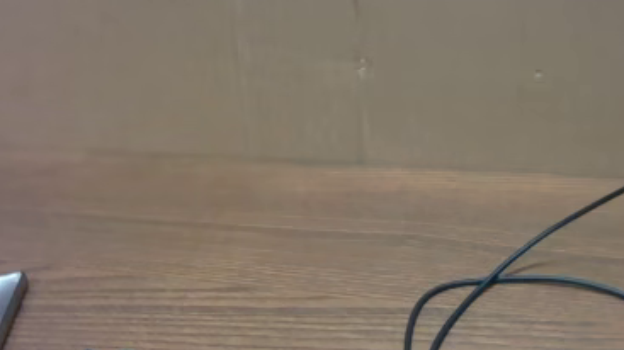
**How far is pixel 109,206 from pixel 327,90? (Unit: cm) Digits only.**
26.4

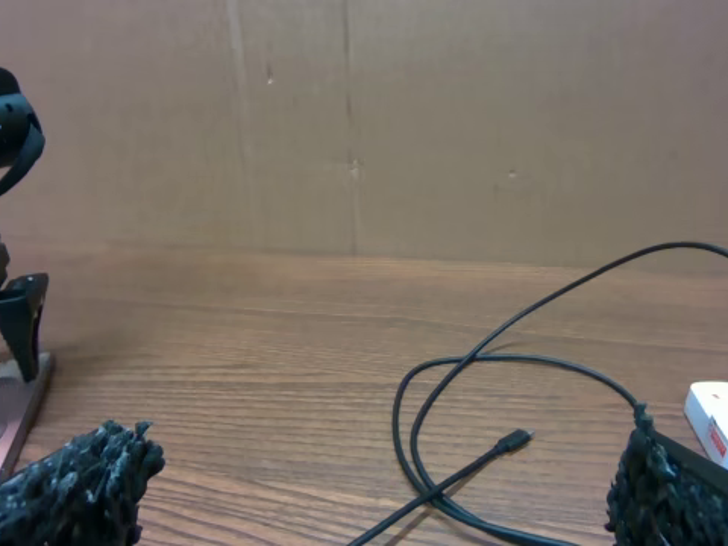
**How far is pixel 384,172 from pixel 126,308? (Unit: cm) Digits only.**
33.7

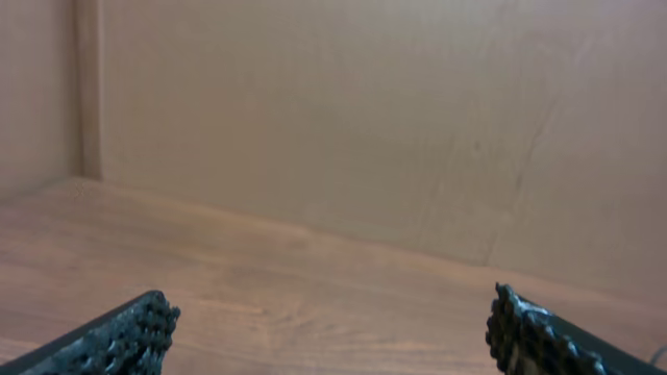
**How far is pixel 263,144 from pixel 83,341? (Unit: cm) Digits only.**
60.1

